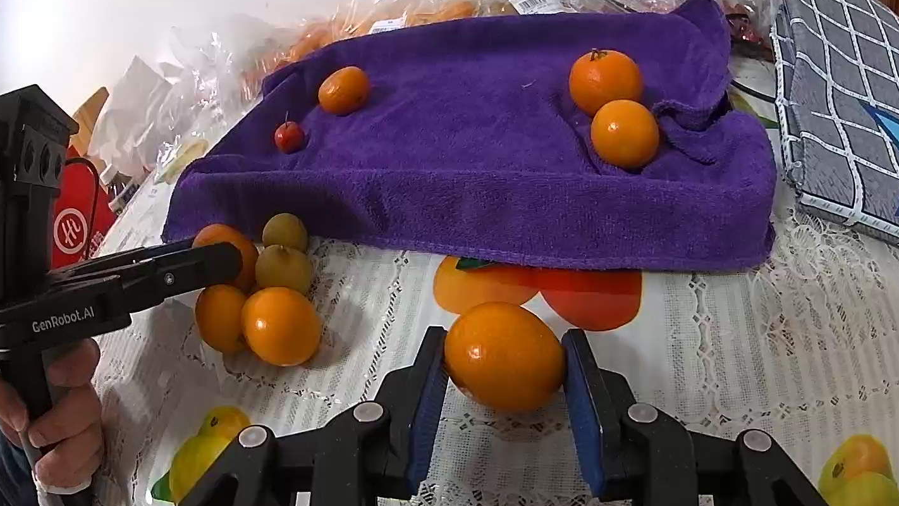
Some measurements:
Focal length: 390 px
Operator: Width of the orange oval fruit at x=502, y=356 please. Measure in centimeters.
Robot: 3.5 centimeters
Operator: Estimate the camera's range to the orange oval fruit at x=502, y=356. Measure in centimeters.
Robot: 9.9 centimeters
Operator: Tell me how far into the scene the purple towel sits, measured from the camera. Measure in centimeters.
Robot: 21.2 centimeters
